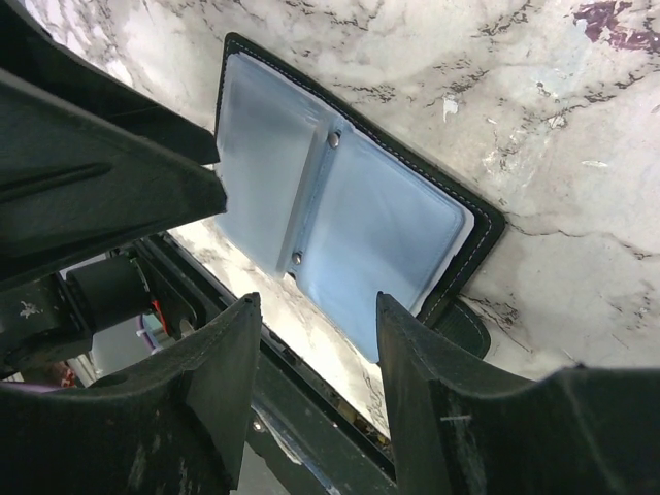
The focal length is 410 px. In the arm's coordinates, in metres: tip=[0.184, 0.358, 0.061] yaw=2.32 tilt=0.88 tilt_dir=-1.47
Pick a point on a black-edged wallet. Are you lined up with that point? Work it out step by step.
Black-edged wallet: at (335, 206)
Going straight down, the gripper lands at: (380, 271)
Error right in the image ≈ -0.023 m
Error up in the image ≈ 0.025 m
Image right, in the arm's axes = (cos(yaw), sin(yaw)) = (cos(2.32), sin(2.32)) = (-0.681, 0.732)
Image up, in the arm's axes = (-sin(yaw), cos(yaw)) = (-0.732, -0.681)
Move = error right · image right + error up · image up = -0.023 · (-0.681, 0.732) + 0.025 · (-0.732, -0.681) = (-0.003, -0.034) m
New position = tip + move = (0.184, 0.358) + (-0.003, -0.034) = (0.181, 0.324) m
Length of the move = √((-0.003)² + (-0.034)²) = 0.034 m
Lined up (within 0.02 m)? 0.034 ≥ 0.02, so no
